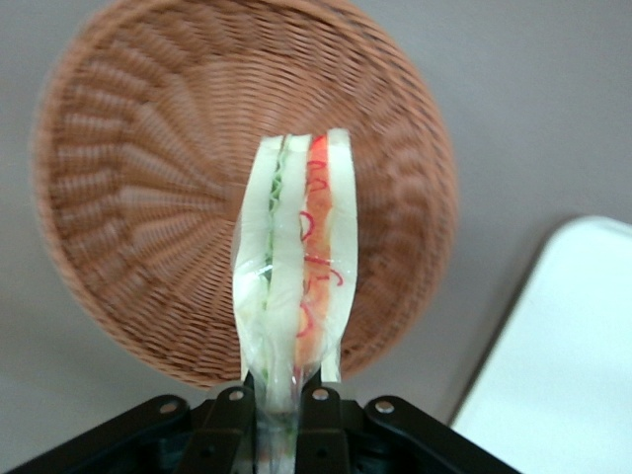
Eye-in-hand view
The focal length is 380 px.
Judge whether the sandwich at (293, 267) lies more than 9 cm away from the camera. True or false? true
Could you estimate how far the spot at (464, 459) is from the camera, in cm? 8.9 cm
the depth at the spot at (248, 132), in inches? 11.3 in
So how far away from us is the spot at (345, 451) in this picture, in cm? 8.7 cm
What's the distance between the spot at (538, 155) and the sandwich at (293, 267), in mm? 228 mm
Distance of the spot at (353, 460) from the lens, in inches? 4.2 in
